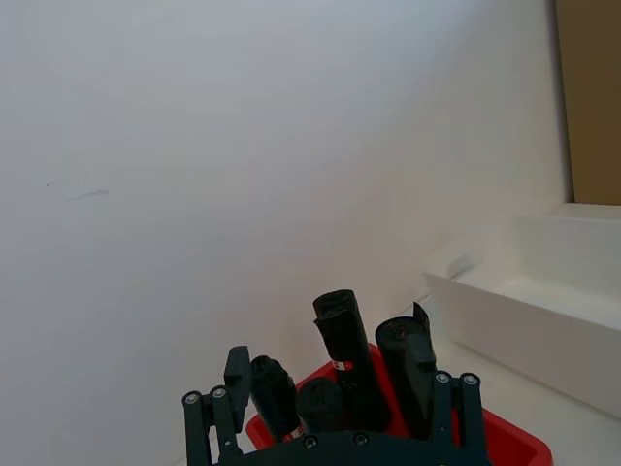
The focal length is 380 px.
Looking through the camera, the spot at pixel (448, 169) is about 66.3 centimetres away.
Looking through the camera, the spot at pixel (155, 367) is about 46.1 centimetres away.
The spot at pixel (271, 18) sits 49.0 centimetres from the camera.
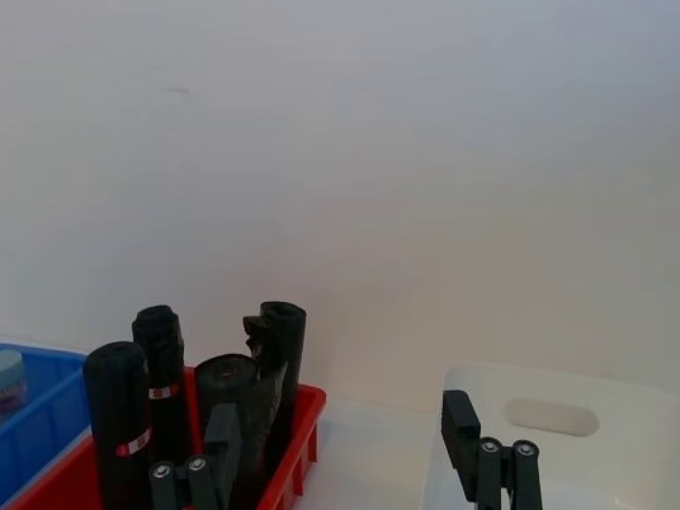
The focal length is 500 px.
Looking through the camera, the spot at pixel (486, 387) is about 46.4 centimetres away.
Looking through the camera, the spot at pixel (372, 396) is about 60.5 centimetres away.
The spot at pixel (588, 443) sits 45.4 centimetres from the camera.
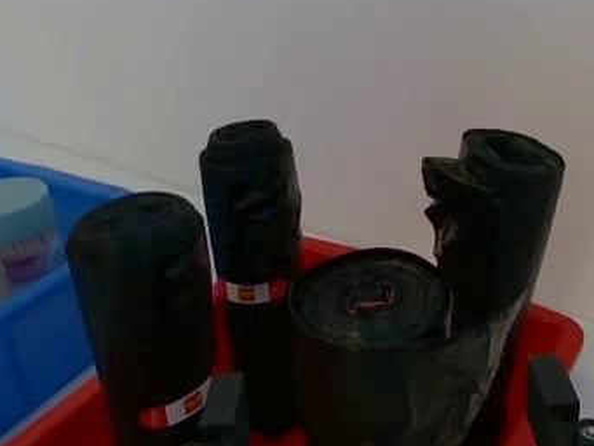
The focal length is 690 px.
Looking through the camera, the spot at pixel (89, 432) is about 30.9 centimetres away.
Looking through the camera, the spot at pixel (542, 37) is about 36.3 centimetres away.
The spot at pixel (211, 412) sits 16.2 centimetres from the camera.
